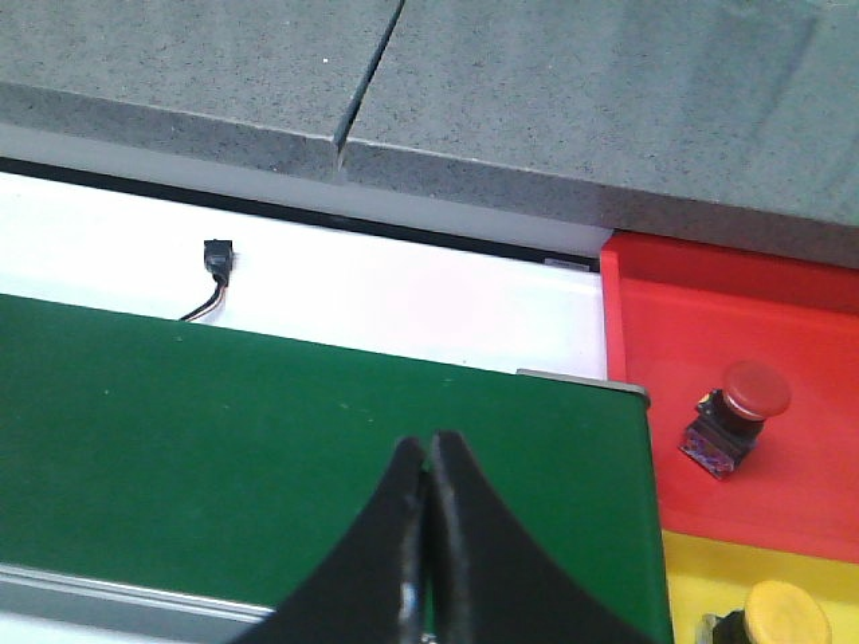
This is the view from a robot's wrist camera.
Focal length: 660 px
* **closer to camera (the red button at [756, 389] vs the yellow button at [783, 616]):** the yellow button
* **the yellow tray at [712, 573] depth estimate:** 38.0 cm
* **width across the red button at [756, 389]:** 3.7 cm
